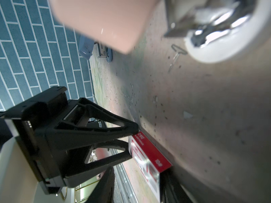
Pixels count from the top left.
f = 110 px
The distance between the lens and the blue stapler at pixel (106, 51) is 18.4cm.
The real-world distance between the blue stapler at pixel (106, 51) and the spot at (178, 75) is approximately 15.0cm.
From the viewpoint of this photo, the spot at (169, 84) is 7.4cm away.
